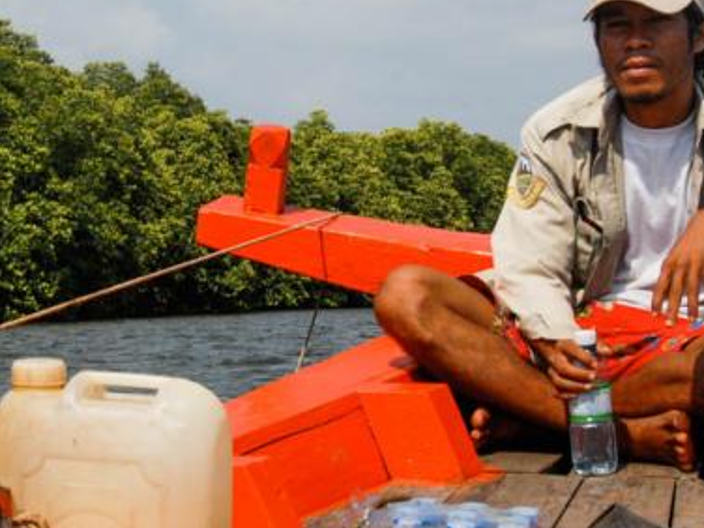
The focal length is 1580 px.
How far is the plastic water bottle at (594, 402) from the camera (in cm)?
420.7
